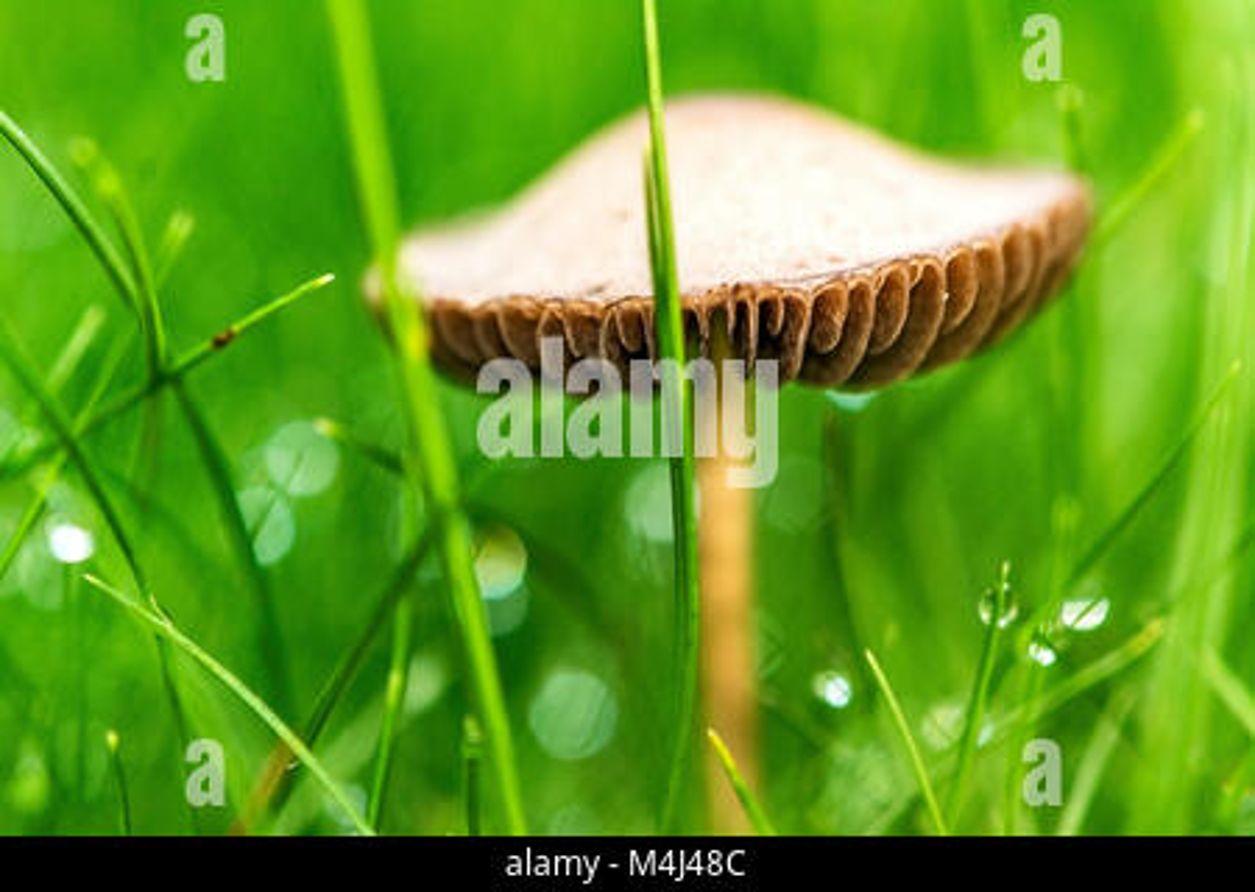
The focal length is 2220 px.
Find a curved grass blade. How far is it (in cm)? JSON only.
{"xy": [330, 695], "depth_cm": 7.9}
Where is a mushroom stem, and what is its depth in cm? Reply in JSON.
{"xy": [726, 606], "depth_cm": 9.2}
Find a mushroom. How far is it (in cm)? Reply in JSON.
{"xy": [754, 285], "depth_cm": 7.7}
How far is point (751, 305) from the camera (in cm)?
7.8
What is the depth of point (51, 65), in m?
0.126
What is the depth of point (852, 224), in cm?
8.3
